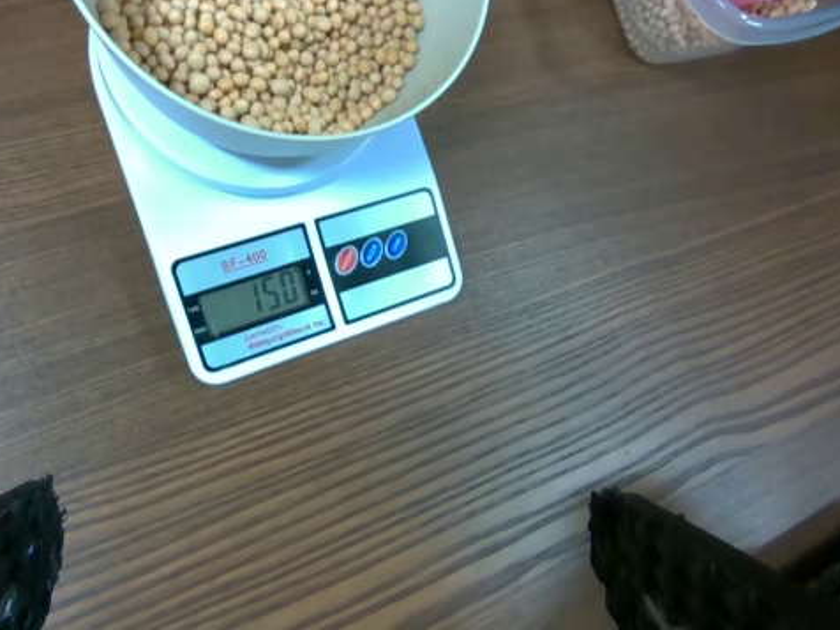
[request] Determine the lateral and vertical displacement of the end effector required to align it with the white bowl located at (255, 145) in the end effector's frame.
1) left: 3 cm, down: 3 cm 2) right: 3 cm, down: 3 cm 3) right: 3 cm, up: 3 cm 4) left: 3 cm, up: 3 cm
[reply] 4)
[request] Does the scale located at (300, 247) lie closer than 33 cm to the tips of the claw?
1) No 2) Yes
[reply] 2)
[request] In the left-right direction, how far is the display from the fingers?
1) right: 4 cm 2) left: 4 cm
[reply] 2)
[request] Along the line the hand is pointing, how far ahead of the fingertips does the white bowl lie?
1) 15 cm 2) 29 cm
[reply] 1)
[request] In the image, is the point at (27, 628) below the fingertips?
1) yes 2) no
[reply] 1)
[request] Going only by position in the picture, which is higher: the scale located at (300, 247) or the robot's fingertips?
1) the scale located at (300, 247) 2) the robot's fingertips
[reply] 1)
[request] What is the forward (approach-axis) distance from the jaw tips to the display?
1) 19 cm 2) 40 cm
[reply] 1)
